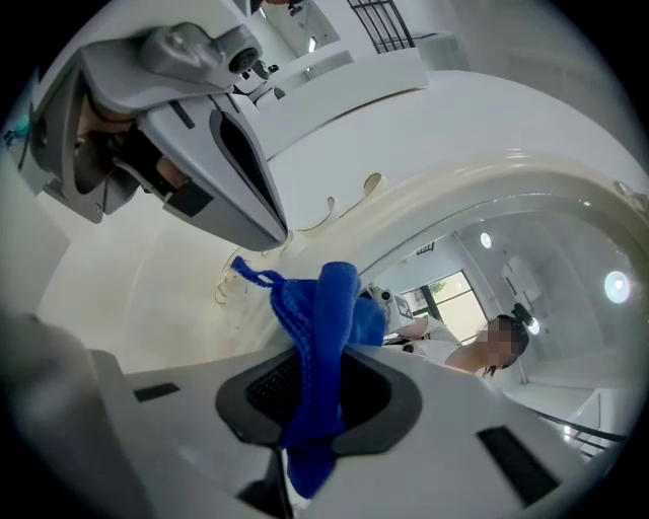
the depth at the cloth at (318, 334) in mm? Looks like 85 mm.
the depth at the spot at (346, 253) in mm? Looks like 131 mm.
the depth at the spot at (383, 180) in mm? Looks like 149 mm.
